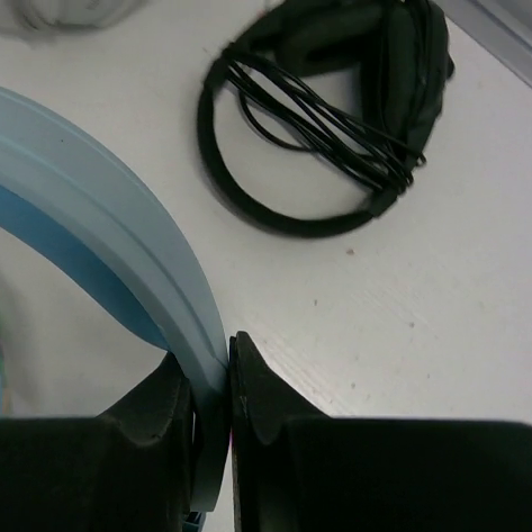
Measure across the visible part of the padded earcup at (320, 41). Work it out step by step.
Real size ≈ 6.9 cm
Edges: (274, 52), (376, 29)
Apparent size = √((376 − 274)² + (52 − 29)²) = 105 px
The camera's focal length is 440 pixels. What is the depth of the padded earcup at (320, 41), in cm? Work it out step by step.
Distance = focal length × real size / apparent size = 440 × 6.9 / 105 = 28.9 cm
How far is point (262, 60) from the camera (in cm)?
30.6
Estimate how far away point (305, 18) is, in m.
0.291
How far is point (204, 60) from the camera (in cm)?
35.5
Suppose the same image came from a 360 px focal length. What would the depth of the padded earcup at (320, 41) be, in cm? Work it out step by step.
Distance = focal length × real size / apparent size = 360 × 6.9 / 105 = 23.7 cm
